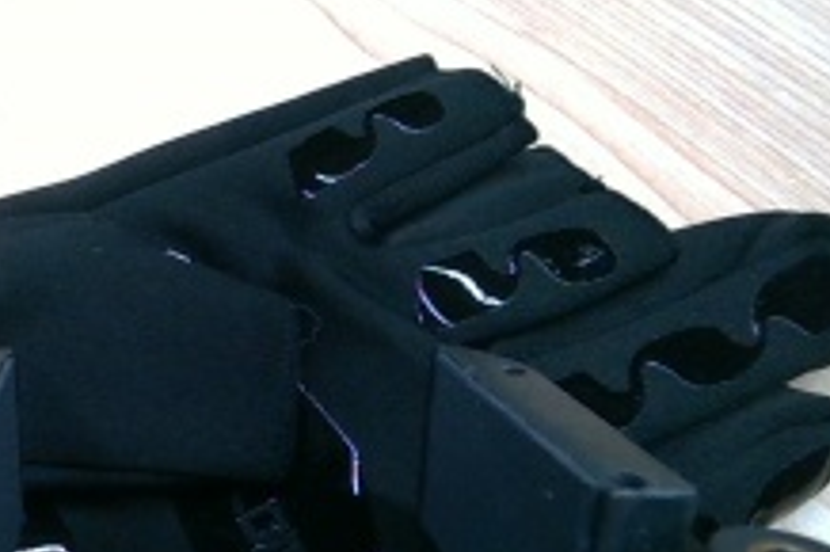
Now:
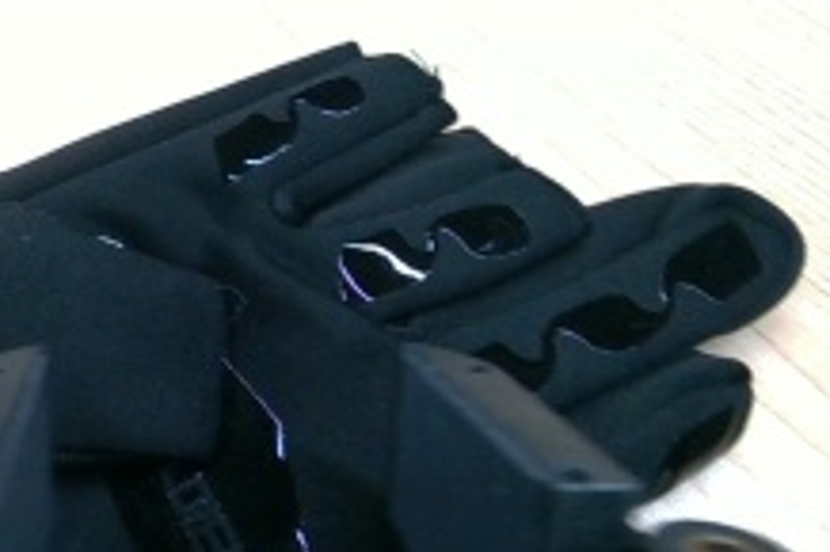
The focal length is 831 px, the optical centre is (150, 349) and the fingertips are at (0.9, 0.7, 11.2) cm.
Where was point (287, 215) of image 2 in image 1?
[364, 233]
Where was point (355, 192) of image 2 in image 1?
[434, 211]
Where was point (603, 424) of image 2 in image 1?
[692, 460]
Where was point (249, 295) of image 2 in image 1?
[325, 316]
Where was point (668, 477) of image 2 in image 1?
[759, 517]
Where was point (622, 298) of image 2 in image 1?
[712, 330]
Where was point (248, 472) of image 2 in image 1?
[322, 499]
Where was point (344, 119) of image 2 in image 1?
[422, 136]
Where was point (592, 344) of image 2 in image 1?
[681, 377]
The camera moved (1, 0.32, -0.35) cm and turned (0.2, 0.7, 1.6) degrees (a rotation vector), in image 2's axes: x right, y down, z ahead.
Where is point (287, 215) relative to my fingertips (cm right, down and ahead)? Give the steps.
Same point in image 1: (364, 233)
Lens distortion: small
Without the rotation = (364, 233) rotated by (-0.2, -0.7, -1.6) degrees = (350, 231)
Disparity in x = 350 - 287 = 63 px
Pixels from centre = 350 - 150 = 200 px
Depth = (focal length × move right - pixels from centre × move ahead) / disparity = (831 × 1 - 200 × (-0.35)) / 63 = (831 - (-70)) / 63 = 901 / 63 = 14.3 cm
Right of the camera = (x - centre x) × depth / focal length = (287 - 150) × 14.3 / 831 = 2.4 cm
Down from the camera = (y - centre y) × depth / focal length = (215 - 349) × 14.3 / 831 = -2.3 cm
Offset = (right, down, depth) - fingertips = (2.4, -2.3, 14.3) - (0.9, 0.7, 11.2) = (1.5, -3.0, 3.1) cm
Between the fingers? no
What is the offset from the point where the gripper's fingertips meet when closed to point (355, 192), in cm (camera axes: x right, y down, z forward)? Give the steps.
Same point in image 1: (434, 211)
Lens distortion: small
Without the rotation = (434, 211) rotated by (-0.2, -0.7, -1.6) degrees = (419, 207)
Disparity in x = 419 - 355 = 64 px
Pixels from centre = 419 - 150 = 269 px
Depth = (focal length × move right - pixels from centre × move ahead) / disparity = (831 × 1 - 269 × (-0.35)) / 64 = (831 - (-94.15)) / 64 = 925.15 / 64 = 14.5 cm
Right of the camera = (x - centre x) × depth / focal length = (355 - 150) × 14.5 / 831 = 3.6 cm
Down from the camera = (y - centre y) × depth / focal length = (192 - 349) × 14.5 / 831 = -2.7 cm
Offset = (right, down, depth) - fingertips = (3.6, -2.7, 14.5) - (0.9, 0.7, 11.2) = (2.7, -3.4, 3.3) cm
Between the fingers? no
